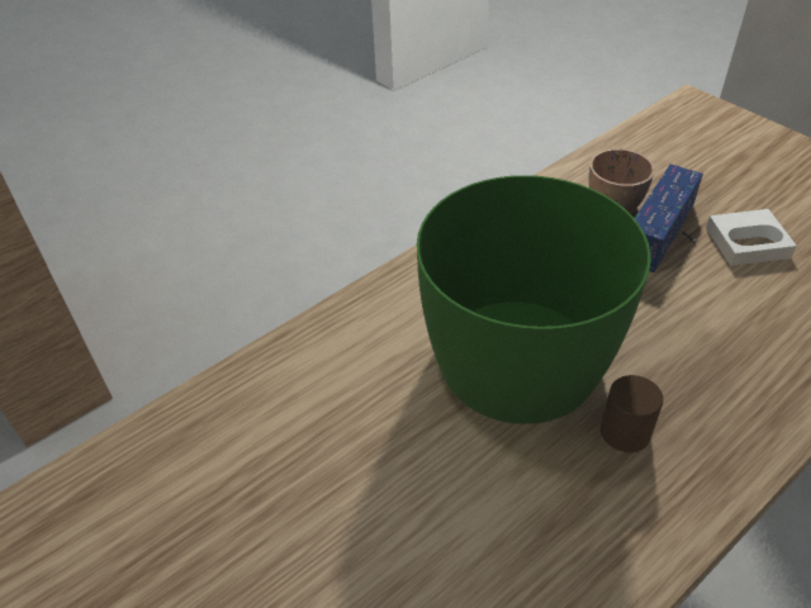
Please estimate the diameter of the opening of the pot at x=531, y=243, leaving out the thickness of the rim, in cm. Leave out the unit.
23
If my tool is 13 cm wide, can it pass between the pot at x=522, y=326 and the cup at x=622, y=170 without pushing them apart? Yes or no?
yes
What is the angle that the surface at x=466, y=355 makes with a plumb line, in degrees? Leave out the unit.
5
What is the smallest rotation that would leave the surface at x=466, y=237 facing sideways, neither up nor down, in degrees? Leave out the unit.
5
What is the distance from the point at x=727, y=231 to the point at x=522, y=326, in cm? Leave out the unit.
48
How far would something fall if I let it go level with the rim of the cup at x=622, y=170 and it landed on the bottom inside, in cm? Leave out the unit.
7
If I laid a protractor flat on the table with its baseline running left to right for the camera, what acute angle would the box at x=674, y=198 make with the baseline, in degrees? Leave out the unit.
58
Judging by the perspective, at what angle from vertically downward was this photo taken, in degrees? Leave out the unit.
44
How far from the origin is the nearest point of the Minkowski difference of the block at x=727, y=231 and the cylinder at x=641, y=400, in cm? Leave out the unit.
30
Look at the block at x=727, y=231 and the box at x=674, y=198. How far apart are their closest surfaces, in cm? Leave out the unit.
3
